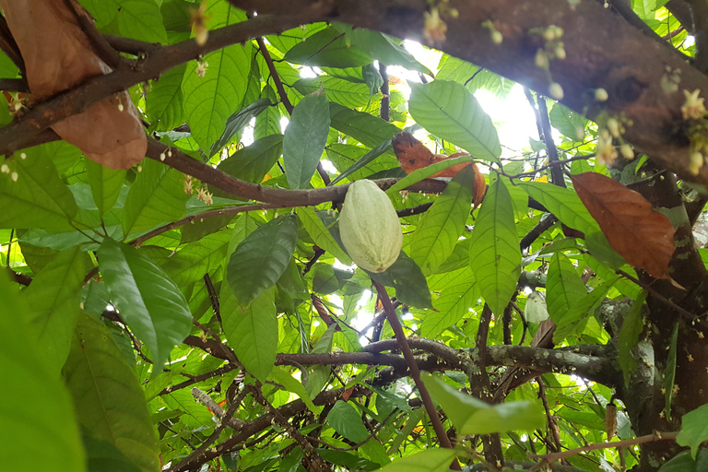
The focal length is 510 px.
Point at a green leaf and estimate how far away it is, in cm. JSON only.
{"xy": [217, 81], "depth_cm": 83.6}
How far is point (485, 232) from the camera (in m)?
0.794
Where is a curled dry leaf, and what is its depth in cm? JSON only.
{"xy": [628, 222], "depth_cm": 68.2}
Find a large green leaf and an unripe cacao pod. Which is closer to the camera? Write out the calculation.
Large green leaf: at (496, 248), depth ≈ 79.4 cm
Unripe cacao pod: at (370, 227), depth ≈ 72.0 cm
Depths: 72.0 < 79.4
Closer to the camera: unripe cacao pod
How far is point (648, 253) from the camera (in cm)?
67.6
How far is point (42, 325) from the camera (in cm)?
59.4
